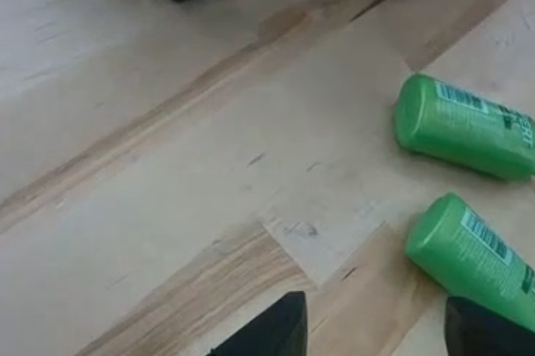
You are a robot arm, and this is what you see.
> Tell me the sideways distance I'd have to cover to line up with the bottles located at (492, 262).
Right: 6.0 cm.
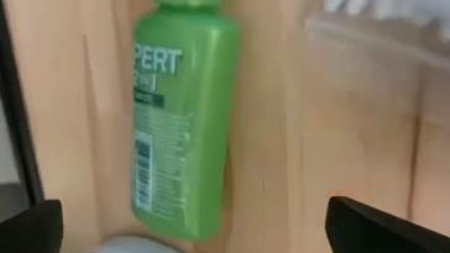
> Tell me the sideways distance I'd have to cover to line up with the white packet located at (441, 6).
Right: 5.8 cm.
